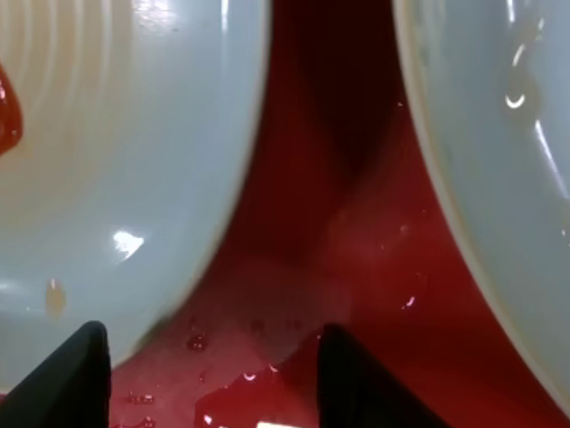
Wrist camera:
Operator: How should I move, left or right, to get my gripper in line with the wet tray seen at (334, 237)?
Robot: right
Operator: What forward distance along the tool axis separates the fingertips from the wet tray seen at (334, 237) in centimeters? Leave out the unit.
Robot: 1.5
Operator: on the wrist cam picture how far up or down is the wet tray seen at (334, 237) from where the fingers aim
(Unit: centimeters)
Robot: up by 1.3
